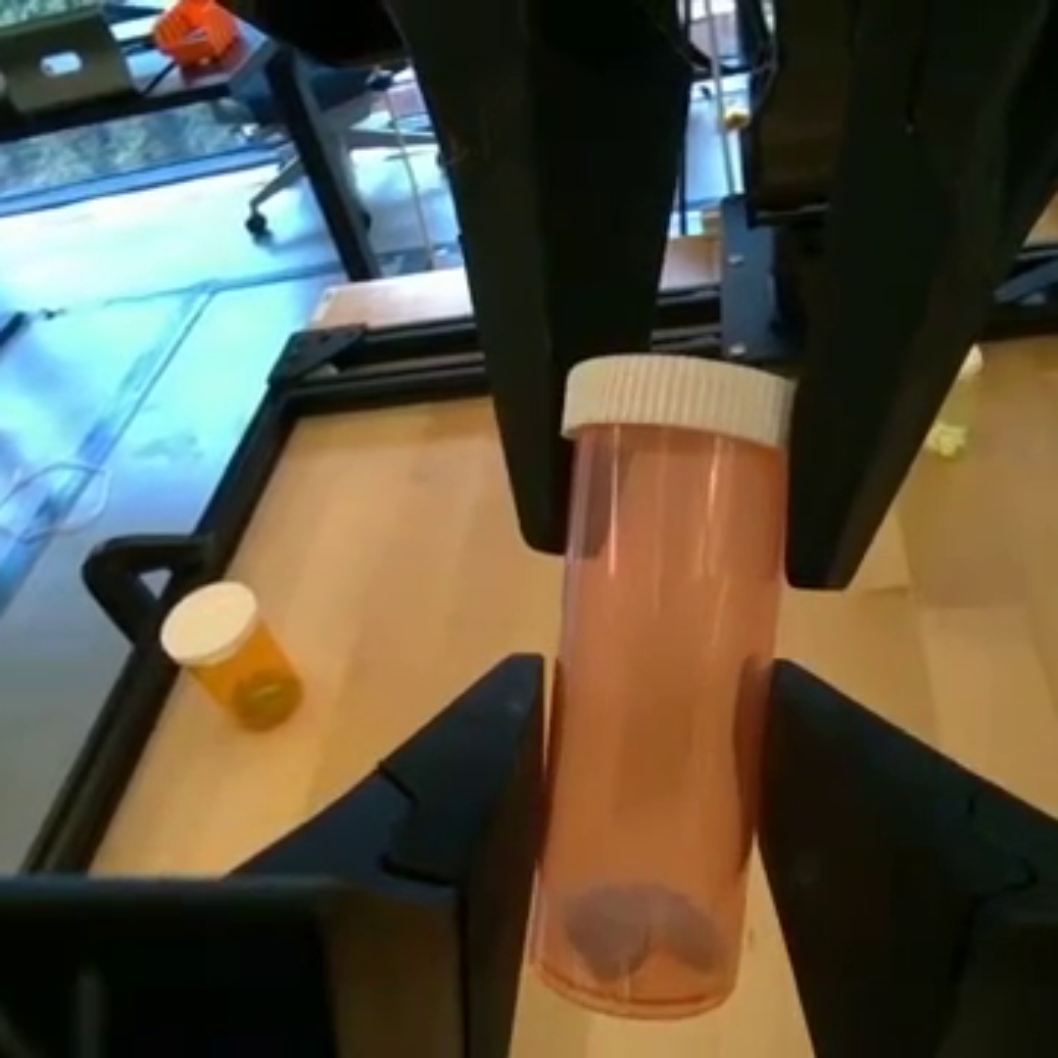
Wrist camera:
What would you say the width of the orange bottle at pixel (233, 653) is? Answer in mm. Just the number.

40

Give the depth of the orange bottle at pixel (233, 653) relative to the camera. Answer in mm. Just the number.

434

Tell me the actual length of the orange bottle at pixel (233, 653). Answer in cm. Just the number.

7.5

